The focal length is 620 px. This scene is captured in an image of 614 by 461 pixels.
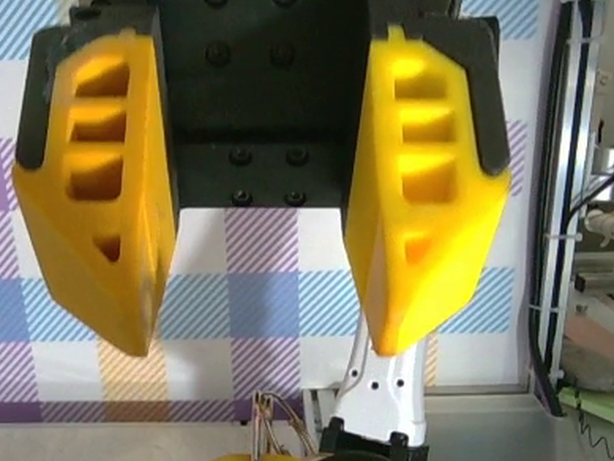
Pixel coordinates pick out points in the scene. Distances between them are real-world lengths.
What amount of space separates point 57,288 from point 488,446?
0.672m

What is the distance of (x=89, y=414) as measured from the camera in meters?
0.805

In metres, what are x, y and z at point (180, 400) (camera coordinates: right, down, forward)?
(-0.168, 0.226, 0.805)

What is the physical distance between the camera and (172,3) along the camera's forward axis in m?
0.144

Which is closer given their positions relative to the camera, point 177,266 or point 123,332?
point 123,332

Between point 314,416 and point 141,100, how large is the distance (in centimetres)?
68.0

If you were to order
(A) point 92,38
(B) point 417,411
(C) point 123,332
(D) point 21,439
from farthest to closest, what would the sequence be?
(D) point 21,439 → (B) point 417,411 → (A) point 92,38 → (C) point 123,332

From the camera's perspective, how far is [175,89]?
157 mm

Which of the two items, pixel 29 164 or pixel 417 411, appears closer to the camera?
pixel 29 164

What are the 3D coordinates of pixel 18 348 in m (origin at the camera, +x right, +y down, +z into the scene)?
(-0.379, 0.154, 0.777)

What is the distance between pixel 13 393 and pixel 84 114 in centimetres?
80.1

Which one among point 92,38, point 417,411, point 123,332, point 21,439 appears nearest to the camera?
point 123,332

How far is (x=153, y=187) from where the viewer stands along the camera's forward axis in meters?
0.121

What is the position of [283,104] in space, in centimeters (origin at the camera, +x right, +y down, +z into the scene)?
(-0.6, -3.2, 16.2)

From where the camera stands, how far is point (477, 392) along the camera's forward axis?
80.2 cm

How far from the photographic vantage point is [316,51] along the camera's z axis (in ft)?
0.505

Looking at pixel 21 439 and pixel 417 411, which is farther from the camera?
pixel 21 439

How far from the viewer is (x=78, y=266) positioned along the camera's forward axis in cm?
10.2

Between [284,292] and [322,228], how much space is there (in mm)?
95

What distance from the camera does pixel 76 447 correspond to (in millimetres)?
679

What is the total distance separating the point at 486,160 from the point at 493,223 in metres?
0.013

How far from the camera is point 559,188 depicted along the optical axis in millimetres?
723

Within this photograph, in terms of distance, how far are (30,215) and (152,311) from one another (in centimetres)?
2.8
